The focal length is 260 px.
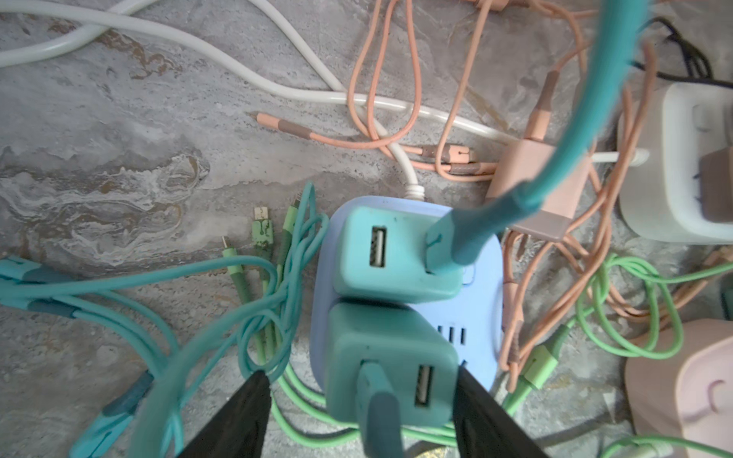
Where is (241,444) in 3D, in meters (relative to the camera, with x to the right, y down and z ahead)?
(-0.033, 0.056, 0.072)

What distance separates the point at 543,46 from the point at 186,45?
9.57 inches

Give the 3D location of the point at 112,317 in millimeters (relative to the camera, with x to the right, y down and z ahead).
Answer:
(-122, 39, 126)

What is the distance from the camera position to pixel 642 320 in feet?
0.579

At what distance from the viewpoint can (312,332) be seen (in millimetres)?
115

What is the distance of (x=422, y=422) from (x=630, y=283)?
205mm

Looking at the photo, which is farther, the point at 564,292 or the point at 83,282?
the point at 564,292

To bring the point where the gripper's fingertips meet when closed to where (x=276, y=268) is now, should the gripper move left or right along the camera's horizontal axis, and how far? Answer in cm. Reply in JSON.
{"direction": "left", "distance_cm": 4.7}

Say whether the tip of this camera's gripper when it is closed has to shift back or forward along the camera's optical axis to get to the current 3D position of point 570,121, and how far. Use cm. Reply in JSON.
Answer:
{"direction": "back", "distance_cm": 5.8}

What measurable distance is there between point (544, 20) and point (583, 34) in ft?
0.104

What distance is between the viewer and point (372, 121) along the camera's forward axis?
0.512 feet

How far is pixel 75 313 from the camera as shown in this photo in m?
0.127

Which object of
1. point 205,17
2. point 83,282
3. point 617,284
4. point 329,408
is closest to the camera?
point 329,408

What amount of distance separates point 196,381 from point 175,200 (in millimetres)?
91

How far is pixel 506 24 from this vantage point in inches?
7.33

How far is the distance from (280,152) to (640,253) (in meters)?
0.261

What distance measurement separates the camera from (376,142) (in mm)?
154

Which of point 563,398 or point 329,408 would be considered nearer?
point 329,408

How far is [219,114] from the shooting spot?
15.3 centimetres

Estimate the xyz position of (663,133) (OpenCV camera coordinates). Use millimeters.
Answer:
(194, -60, 164)

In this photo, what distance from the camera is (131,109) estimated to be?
146 millimetres

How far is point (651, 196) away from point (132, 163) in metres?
0.317

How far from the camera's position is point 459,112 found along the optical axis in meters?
0.175

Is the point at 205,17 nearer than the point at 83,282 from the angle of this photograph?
No

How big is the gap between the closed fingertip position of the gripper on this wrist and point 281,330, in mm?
45

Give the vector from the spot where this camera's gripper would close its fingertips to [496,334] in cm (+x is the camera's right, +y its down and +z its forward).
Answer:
(7.2, -0.2, 4.0)

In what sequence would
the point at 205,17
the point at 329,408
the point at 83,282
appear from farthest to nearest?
the point at 205,17 → the point at 83,282 → the point at 329,408
